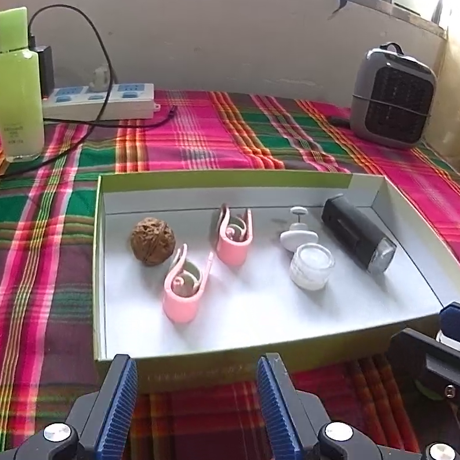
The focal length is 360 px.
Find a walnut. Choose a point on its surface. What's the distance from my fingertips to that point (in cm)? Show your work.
Where the fingertips would meet: at (195, 365), depth ≈ 13.1 cm
Walnut: at (152, 241), depth ≈ 20.9 cm
Ahead = object depth − fingertip depth = 20.9 − 13.1 = 7.8 cm
Right of the fingertips ≈ -2.5 cm
Down from the fingertips ≈ -5.3 cm
Total distance = √(ahead² + right² + down²) = √(7.8² + (-2.5)² + (-5.3)²) = 9.8 cm
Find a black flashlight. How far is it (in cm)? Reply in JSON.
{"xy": [358, 233], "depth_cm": 23.5}
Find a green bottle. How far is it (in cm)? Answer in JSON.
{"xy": [16, 81], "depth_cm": 26.0}
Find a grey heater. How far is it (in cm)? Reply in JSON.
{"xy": [393, 96], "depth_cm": 37.2}
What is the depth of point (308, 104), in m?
0.507
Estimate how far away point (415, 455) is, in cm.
6.8
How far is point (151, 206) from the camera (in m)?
0.259
